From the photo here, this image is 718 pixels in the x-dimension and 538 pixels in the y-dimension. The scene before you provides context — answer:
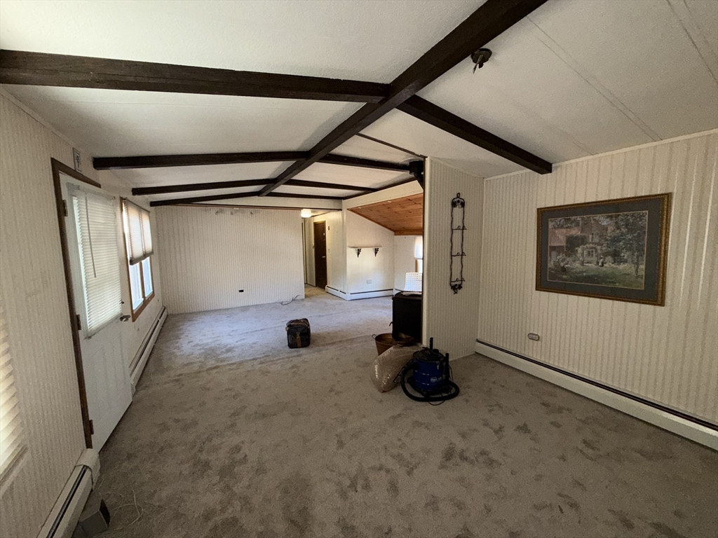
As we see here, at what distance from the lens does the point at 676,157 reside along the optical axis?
2.27 metres

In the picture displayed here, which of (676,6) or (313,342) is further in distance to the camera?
(313,342)

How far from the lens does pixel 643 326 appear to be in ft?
8.29

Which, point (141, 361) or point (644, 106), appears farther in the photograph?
point (141, 361)

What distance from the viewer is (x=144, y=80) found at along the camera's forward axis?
1384 millimetres

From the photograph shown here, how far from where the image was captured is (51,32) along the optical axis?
111 centimetres

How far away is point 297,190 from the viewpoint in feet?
19.9

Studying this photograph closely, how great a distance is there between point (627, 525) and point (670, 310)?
5.54 ft

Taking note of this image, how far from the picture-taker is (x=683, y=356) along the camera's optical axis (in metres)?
2.32

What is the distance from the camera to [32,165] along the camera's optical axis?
1.62 m

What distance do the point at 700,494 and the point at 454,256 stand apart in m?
2.59

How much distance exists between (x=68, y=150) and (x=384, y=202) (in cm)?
455

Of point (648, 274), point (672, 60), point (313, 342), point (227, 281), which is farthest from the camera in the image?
point (227, 281)

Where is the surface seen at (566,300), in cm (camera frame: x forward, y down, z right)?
(306, 34, 219)

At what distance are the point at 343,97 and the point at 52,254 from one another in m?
2.01

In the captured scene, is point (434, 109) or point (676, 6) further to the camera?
point (434, 109)

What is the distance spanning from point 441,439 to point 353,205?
534cm

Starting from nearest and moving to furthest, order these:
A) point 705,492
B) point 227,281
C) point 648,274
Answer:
1. point 705,492
2. point 648,274
3. point 227,281

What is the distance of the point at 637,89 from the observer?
174 centimetres

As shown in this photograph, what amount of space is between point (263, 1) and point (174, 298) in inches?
253

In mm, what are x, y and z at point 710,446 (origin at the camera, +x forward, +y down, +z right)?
(2184, 1339, 2650)

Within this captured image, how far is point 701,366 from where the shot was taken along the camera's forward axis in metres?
2.24

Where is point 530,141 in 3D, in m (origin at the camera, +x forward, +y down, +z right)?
(2.61, -1.15, 1.54)
